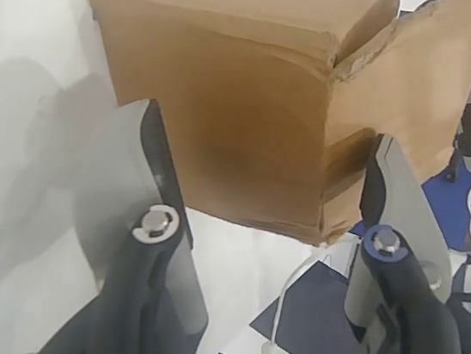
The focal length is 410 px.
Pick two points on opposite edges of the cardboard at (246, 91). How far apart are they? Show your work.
Real span ≈ 13.1 cm
Edge pixels: (111, 75), (459, 118)
Span in pixels = √((459 - 111)² + (118 - 75)²) = 351 px
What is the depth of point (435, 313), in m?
0.08
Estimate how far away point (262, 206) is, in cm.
13.8
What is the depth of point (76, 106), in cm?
13.3
